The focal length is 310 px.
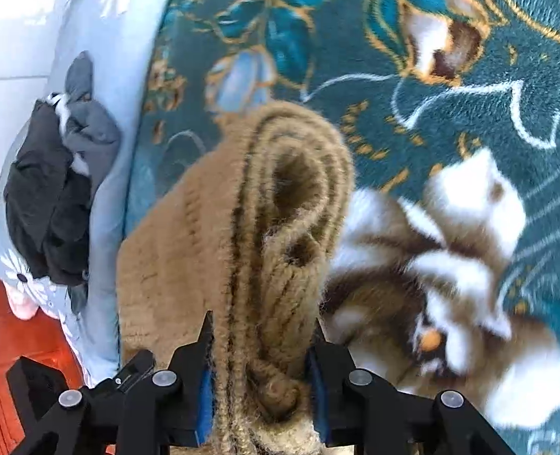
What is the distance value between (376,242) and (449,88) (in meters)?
0.081

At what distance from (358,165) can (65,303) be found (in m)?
0.957

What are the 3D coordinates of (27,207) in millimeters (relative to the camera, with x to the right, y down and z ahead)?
(-385, -36, 360)

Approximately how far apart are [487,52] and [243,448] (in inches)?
7.08

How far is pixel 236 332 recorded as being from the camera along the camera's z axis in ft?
0.313

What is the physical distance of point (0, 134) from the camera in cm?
105.5

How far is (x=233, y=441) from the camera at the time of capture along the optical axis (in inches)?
3.55

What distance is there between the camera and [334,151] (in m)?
0.110

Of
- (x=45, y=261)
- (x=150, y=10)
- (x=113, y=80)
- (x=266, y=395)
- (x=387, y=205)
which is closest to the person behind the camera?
(x=266, y=395)

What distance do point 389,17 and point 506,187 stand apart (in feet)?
0.307

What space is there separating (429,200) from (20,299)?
145.5cm

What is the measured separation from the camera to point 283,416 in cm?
9.5

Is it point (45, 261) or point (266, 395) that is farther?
point (45, 261)

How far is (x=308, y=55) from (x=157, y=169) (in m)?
0.220

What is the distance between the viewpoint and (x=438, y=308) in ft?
0.416

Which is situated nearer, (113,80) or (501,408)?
(501,408)

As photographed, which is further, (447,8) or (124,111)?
(124,111)

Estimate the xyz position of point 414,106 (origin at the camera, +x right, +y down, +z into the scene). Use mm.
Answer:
(61, -54, 122)

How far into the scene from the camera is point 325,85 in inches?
6.04

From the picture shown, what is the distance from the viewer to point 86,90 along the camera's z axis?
34.1 cm

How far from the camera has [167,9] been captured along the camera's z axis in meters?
0.264

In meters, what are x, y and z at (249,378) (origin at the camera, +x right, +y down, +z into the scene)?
(-0.010, 0.050, 0.095)

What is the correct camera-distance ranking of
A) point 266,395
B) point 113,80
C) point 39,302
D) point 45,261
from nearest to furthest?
point 266,395 < point 113,80 < point 45,261 < point 39,302
